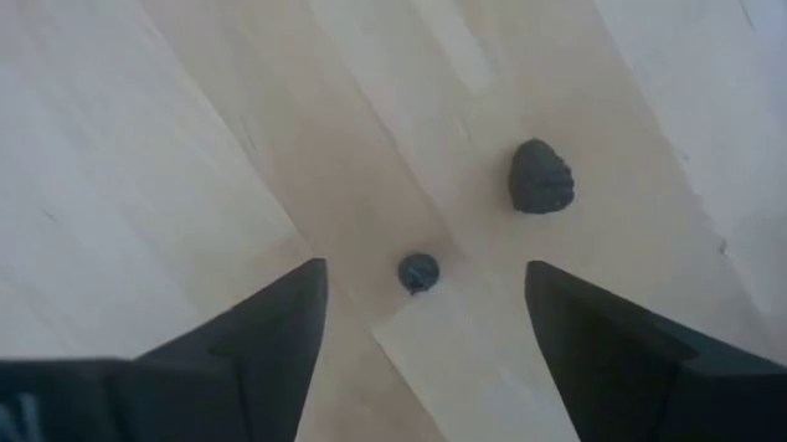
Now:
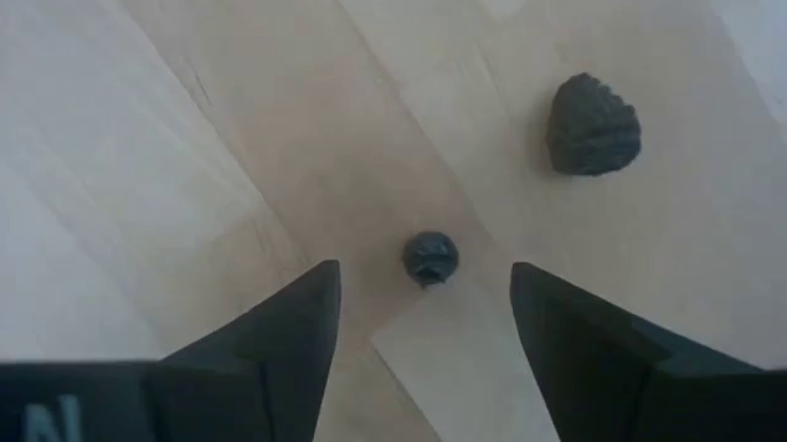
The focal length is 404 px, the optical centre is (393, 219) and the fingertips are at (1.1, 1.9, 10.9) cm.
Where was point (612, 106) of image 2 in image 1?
[555, 167]
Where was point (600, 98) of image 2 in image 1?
[546, 159]
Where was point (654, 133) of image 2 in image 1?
[588, 186]
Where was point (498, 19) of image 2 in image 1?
[475, 93]
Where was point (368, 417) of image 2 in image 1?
[369, 395]
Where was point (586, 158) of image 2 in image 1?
[535, 204]
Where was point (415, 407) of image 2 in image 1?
[406, 388]
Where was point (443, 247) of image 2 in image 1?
[428, 265]
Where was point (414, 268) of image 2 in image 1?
[406, 280]
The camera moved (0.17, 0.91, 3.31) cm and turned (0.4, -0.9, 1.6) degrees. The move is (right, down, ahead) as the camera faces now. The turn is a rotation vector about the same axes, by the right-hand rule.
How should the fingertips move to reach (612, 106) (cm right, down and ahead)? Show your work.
Same point in image 1: (555, 167)
Lens distortion: small
Without the rotation = (555, 167) rotated by (-0.4, 0.9, -1.6) degrees = (561, 165)
Disparity in y = 165 - 106 = 59 px
Pixels from centre = 165 - 219 = -54 px
Depth = (focal length * move down - pixels from centre * move ahead) / disparity = (404 * 0.91 - (-54) * 3.31) / 59 = (367.64 - (-178.74)) / 59 = 546.38 / 59 = 9.3 cm
Right of the camera = (x - centre x) * depth / focal length = (612 - 393) * 9.3 / 404 = 5.0 cm
Down from the camera = (y - centre y) * depth / focal length = (106 - 219) * 9.3 / 404 = -2.6 cm
From the fingertips = (right, down, depth) - fingertips = (5.0, -2.6, 9.3) - (1.1, 1.9, 10.9) = (3.9, -4.5, -1.6) cm
Would the fingertips close on that exact spot? no
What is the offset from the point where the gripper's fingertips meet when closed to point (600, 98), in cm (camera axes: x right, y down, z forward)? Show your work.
Same point in image 1: (546, 159)
Lens distortion: small
Without the rotation = (546, 159) rotated by (-0.4, 0.9, -1.6) degrees = (551, 157)
Disparity in y = 157 - 98 = 59 px
Pixels from centre = 157 - 219 = -62 px
Depth = (focal length * move down - pixels from centre * move ahead) / disparity = (404 * 0.91 - (-62) * 3.31) / 59 = (367.64 - (-205.22)) / 59 = 572.86 / 59 = 9.7 cm
Right of the camera = (x - centre x) * depth / focal length = (600 - 393) * 9.7 / 404 = 5.0 cm
Down from the camera = (y - centre y) * depth / focal length = (98 - 219) * 9.7 / 404 = -2.9 cm
From the fingertips = (right, down, depth) - fingertips = (5.0, -2.9, 9.7) - (1.1, 1.9, 10.9) = (3.9, -4.8, -1.2) cm
Would the fingertips close on that exact spot? no
